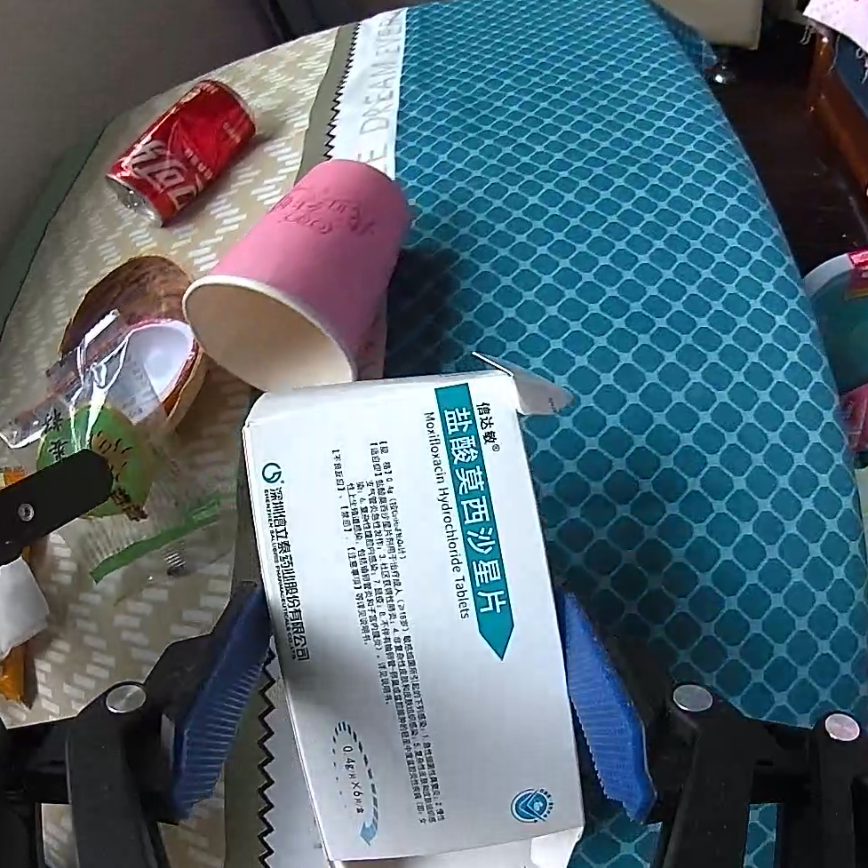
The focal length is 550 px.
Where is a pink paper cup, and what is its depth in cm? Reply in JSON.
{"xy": [301, 287], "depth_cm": 16.4}
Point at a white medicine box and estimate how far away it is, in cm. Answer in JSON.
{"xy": [412, 593], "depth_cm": 10.8}
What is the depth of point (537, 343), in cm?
20.2
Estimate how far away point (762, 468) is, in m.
0.160
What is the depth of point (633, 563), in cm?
16.4
